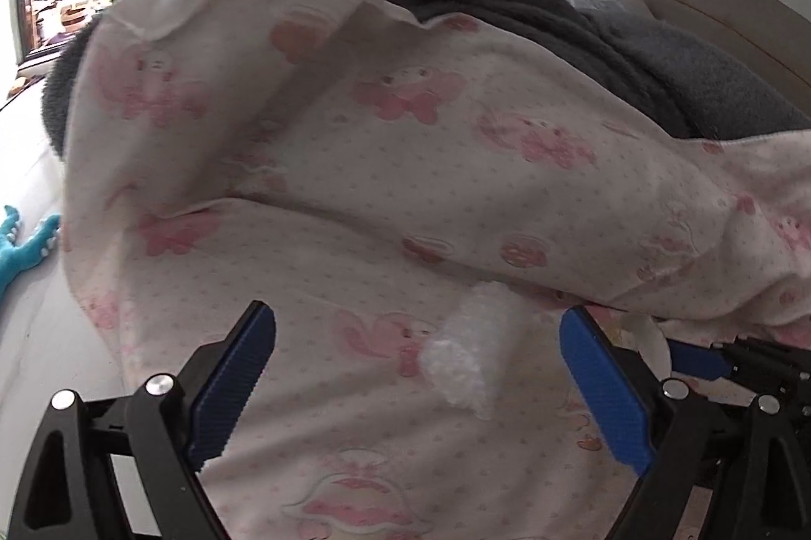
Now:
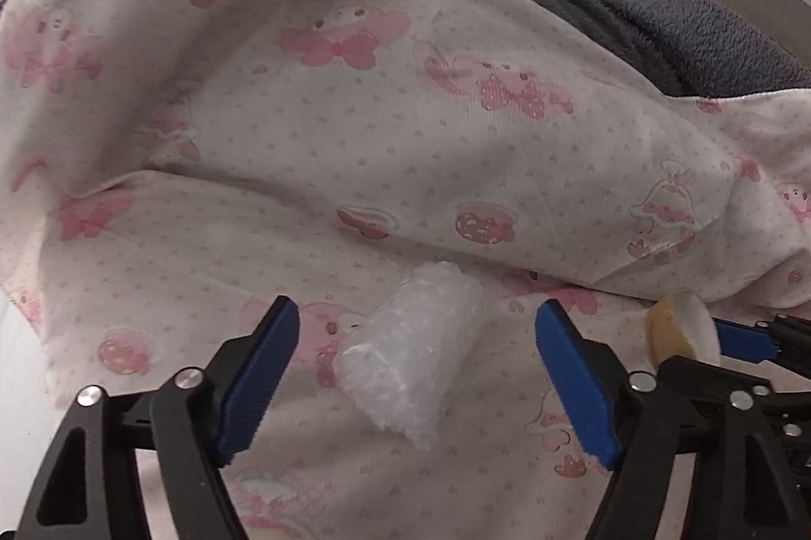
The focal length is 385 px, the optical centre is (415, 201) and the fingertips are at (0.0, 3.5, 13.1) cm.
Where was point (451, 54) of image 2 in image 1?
[499, 112]
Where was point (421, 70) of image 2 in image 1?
[475, 126]
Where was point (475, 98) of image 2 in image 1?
[518, 151]
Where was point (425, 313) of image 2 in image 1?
[485, 319]
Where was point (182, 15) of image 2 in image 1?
[278, 69]
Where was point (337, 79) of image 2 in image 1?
[408, 132]
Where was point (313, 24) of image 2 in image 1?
[382, 79]
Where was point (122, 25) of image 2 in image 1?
[227, 75]
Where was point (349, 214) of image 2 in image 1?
[415, 242]
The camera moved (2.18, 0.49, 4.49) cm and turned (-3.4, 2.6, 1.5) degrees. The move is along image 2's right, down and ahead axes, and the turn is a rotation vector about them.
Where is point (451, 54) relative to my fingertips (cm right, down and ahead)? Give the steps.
In image 1: (499, 112)
Lens distortion: too large to triangulate
Depth by eye ≈ 18.7 cm
Right of the camera ≈ 1.8 cm
Down from the camera ≈ -7.6 cm
Offset = (right, down, depth) − fingertips = (1.8, -7.6, 18.7) − (0.0, 3.5, 13.1) = (1.8, -11.1, 5.6) cm
Between the fingers? no
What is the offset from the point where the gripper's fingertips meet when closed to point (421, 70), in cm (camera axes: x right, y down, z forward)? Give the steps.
In image 1: (475, 126)
Lens distortion: small
Without the rotation = (475, 126) rotated by (3.4, -2.6, -1.5) degrees = (456, 101)
Parallax in x = 456 − 421 = 35 px
Pixels from centre = 456 − 415 = 41 px
Depth = (focal length × move right − pixels from centre × move ahead) / parallax = (385 × 2.18 − 41 × 4.49) / 35 = (839.3 − 184.09) / 35 = 655.21 / 35 = 18.7 cm
Right of the camera ≈ 0.3 cm
Down from the camera ≈ -6.6 cm
Offset = (right, down, depth) − fingertips = (0.3, -6.6, 18.7) − (0.0, 3.5, 13.1) = (0.3, -10.1, 5.6) cm
Between the fingers? no
